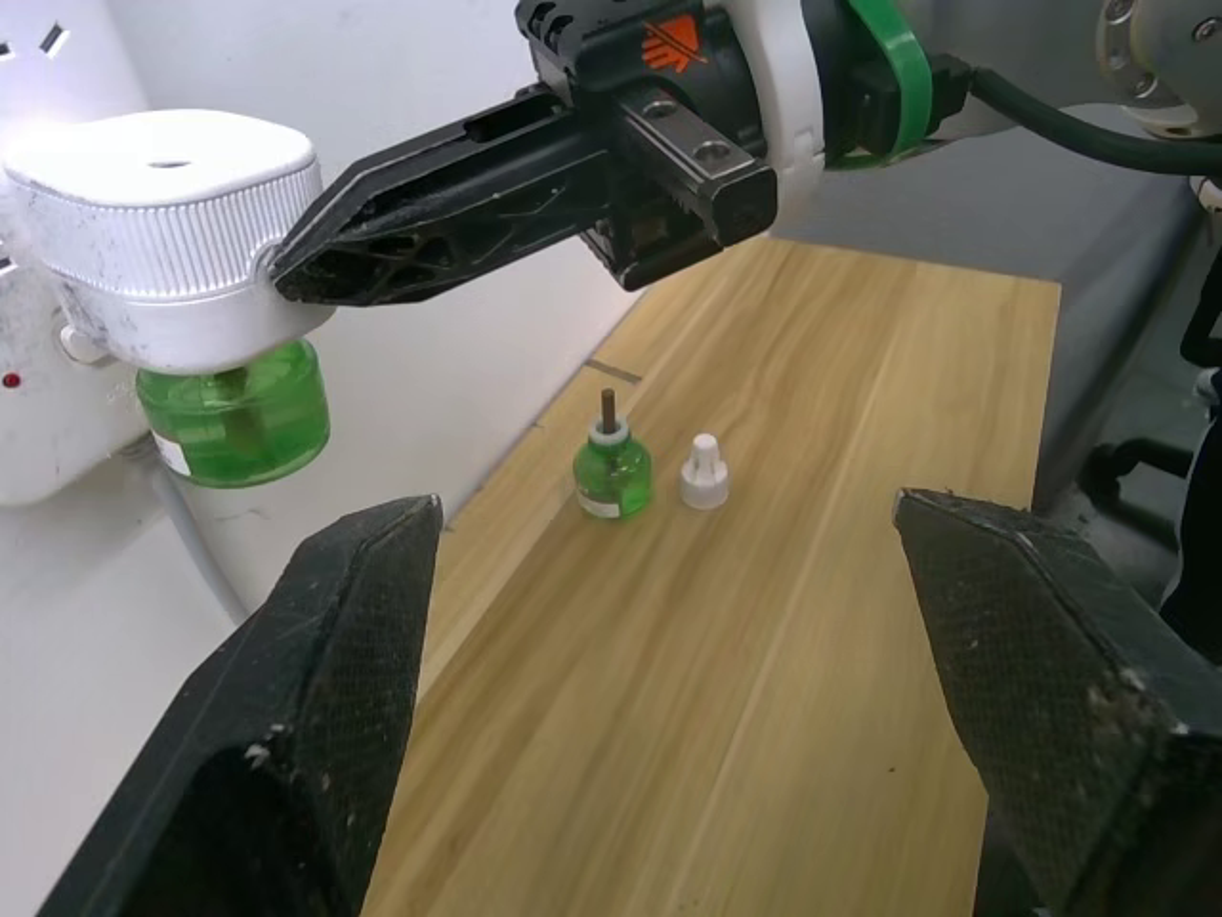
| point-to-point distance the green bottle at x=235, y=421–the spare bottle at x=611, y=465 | 9.4in |
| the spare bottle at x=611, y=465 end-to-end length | 2.8in |
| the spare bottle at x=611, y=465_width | 1.5in |
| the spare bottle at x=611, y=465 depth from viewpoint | 15.8in |
